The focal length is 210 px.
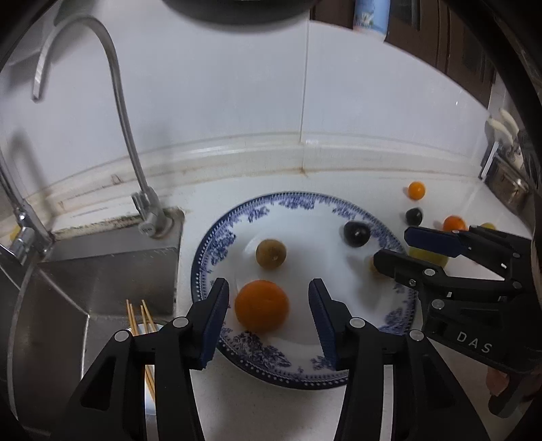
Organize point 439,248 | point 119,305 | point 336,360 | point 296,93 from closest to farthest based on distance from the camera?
point 336,360 → point 439,248 → point 119,305 → point 296,93

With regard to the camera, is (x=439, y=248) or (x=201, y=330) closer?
(x=201, y=330)

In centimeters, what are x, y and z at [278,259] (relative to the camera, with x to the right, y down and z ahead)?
(0.9, 2.6, 18.3)

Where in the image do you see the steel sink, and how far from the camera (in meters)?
[102, 271], 0.202 meters

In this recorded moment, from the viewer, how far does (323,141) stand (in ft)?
1.02

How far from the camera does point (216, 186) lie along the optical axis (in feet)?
0.98

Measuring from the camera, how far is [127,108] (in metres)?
0.20

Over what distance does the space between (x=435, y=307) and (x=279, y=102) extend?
29.4 centimetres

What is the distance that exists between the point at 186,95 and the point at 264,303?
26.8 cm

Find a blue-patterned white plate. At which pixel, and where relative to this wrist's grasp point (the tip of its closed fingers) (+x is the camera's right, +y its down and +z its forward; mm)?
(217, 251), offset (-50, -14, 67)

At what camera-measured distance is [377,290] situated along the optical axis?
0.565 feet

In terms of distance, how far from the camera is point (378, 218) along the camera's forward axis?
254 millimetres

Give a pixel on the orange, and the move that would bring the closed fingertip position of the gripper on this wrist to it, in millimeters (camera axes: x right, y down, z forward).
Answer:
[262, 310], offset (-4, 21, 6)

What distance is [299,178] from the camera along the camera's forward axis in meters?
0.32

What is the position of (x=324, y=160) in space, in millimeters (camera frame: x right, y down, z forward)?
(93, -117, 323)

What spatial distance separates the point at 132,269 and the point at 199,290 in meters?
0.12

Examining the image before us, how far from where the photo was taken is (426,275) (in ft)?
0.29

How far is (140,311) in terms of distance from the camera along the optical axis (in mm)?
171

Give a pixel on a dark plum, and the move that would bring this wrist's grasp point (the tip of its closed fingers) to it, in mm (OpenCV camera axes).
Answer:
(356, 233), offset (91, -32, 71)

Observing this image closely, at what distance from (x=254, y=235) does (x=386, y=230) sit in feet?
0.51

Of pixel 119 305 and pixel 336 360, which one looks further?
pixel 119 305

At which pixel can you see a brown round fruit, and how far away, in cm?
(271,253), 18.1 cm
